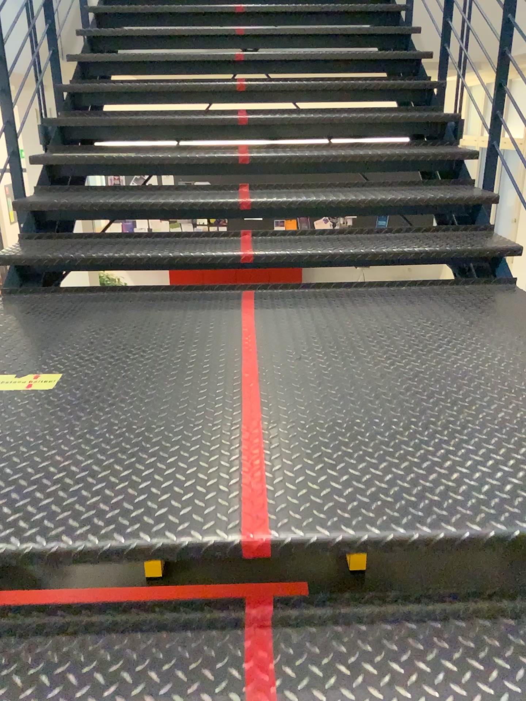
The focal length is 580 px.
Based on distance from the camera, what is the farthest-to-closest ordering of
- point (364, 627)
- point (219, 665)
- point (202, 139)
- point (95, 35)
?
point (95, 35), point (202, 139), point (364, 627), point (219, 665)

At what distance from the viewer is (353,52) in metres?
3.72

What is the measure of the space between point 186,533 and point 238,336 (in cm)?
95

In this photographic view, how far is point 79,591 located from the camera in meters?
1.05

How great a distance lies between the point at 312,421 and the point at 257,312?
33.0 inches

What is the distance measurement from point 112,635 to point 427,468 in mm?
670

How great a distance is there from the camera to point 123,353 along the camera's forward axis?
70.1 inches

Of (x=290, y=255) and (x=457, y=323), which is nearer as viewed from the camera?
(x=457, y=323)

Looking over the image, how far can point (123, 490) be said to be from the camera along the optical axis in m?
1.12

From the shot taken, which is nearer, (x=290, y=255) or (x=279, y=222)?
(x=290, y=255)

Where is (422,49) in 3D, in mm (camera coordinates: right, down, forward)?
(989, -1814, 3604)

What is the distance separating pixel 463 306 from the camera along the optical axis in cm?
217

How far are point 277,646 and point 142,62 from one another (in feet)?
11.5

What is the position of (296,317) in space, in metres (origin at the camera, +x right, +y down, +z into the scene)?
(0.12, -0.09, 2.07)

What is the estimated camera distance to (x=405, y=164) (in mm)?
2938

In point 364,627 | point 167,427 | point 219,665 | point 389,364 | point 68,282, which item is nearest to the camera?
point 219,665

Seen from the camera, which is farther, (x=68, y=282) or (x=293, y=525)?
(x=68, y=282)

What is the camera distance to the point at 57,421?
1.38 m

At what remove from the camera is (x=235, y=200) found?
281 centimetres

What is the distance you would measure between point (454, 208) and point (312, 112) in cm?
104

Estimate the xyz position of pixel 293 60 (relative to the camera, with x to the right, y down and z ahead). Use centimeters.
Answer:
(20, -178, 367)

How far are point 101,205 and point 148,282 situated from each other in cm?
53

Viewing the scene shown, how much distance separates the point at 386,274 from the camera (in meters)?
2.46
